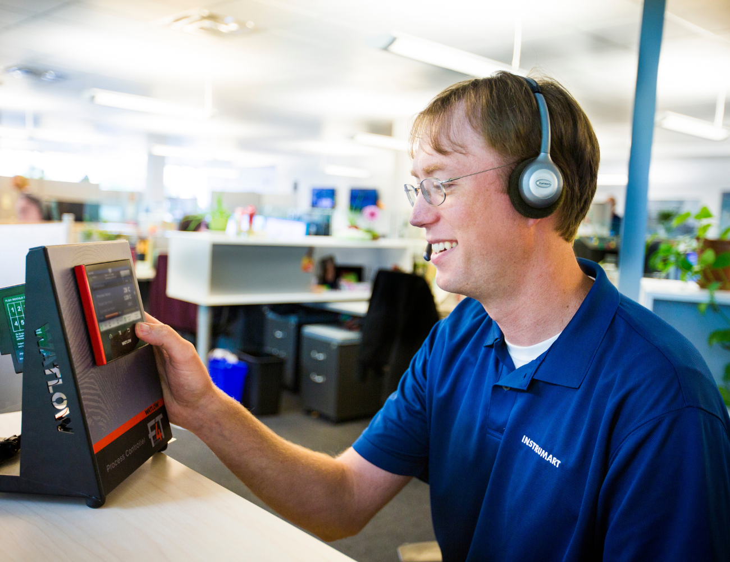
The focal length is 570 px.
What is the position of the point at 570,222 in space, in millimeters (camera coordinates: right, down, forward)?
(332, -94, 924)

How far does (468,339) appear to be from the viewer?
101cm

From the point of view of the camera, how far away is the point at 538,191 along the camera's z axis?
2.69 feet

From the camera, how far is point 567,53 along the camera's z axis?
178 inches

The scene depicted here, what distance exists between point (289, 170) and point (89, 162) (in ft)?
14.4

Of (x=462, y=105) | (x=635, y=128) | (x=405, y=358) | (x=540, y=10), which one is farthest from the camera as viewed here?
(x=540, y=10)

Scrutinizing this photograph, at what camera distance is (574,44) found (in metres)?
4.32

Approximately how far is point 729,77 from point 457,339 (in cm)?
539

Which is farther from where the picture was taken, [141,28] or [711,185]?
[711,185]

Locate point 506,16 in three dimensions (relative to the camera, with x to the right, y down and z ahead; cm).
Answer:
(95, -179, 386)

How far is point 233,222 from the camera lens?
4.07 meters

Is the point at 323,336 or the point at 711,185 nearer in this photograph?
the point at 323,336

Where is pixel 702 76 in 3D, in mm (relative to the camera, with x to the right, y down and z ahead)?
(2964, -1794, 5027)

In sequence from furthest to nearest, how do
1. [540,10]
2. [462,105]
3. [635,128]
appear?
[540,10], [635,128], [462,105]

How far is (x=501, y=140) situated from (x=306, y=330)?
9.70 feet

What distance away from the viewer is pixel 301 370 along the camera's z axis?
12.9 feet

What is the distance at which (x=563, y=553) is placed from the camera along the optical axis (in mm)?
730

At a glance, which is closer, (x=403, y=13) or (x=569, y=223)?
(x=569, y=223)

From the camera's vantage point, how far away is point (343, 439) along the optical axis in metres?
3.22

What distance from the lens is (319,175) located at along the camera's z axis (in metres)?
12.8

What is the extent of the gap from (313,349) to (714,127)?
417 centimetres

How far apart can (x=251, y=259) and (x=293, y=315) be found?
53 centimetres

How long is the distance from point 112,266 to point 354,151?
10.5 m
